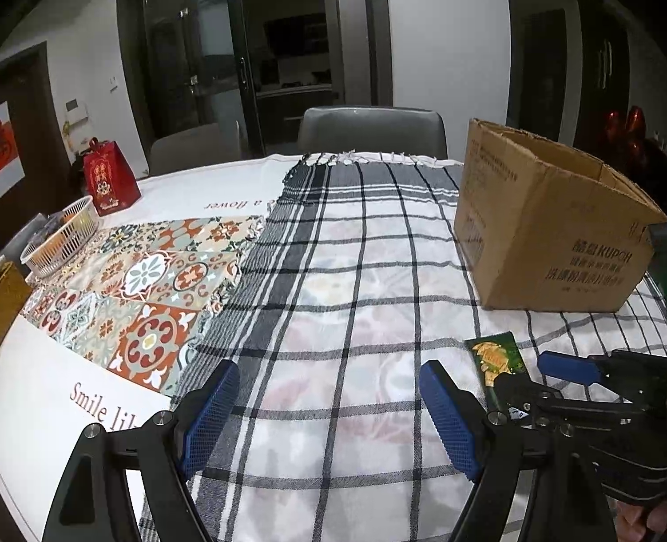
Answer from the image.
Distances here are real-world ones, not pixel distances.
The distance from pixel (x=464, y=263) to pixel (x=217, y=175) is 22.4 inches.
Looking through the camera, pixel (x=464, y=263) is about 11.4 inches away.
The camera's distance to pixel (x=425, y=456) comes out to 5.7 inches.
Looking at pixel (x=343, y=389) and pixel (x=119, y=143), the one further back is pixel (x=119, y=143).
distance from pixel (x=119, y=143) to pixel (x=343, y=389) is roughly 84.6 inches
As the crow flies, pixel (x=425, y=456) to pixel (x=467, y=232) is 9.3 inches.
Pixel (x=467, y=232) sits 11.2 inches from the camera.
